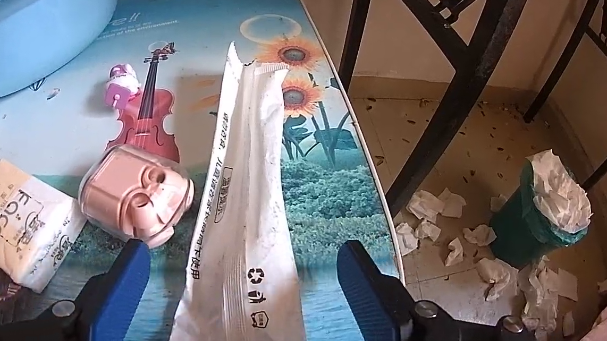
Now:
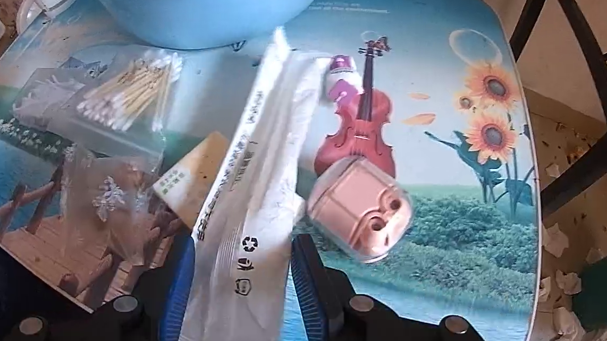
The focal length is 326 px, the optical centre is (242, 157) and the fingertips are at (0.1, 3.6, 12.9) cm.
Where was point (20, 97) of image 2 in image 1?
out of view
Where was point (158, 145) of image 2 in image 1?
out of view
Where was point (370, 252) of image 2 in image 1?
[144, 232]
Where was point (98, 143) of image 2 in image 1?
out of view
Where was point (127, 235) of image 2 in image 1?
out of view
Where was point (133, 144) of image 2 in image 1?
out of view
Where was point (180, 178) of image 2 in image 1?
out of view
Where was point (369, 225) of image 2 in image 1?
[133, 203]
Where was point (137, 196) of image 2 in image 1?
out of view
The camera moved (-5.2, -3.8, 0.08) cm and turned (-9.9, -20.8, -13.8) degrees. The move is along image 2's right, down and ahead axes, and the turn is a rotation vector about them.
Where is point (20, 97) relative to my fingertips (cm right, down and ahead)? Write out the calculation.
Match in image 1: out of view, so can't triangulate
Depth ≈ 23.9 cm
Right of the camera ≈ -19.8 cm
Down from the camera ≈ -5.4 cm
Offset = (right, down, depth) - fingertips = (-19.8, -5.4, 23.9) - (0.1, 3.6, 12.9) = (-19.9, -9.0, 11.0) cm
If I closed now, would that point be between the fingertips? no
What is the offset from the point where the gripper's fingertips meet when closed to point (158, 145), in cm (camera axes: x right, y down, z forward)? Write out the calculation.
Match in image 1: out of view, so can't triangulate
Depth ≈ 18.6 cm
Right of the camera = (x - centre x) * depth / focal length = (158 - 242) * 18.6 / 326 = -4.8 cm
Down from the camera = (y - centre y) * depth / focal length = (145 - 157) * 18.6 / 326 = -0.7 cm
Offset = (right, down, depth) - fingertips = (-4.8, -0.7, 18.6) - (0.1, 3.6, 12.9) = (-4.9, -4.3, 5.7) cm
If I closed now, would that point be between the fingertips? no
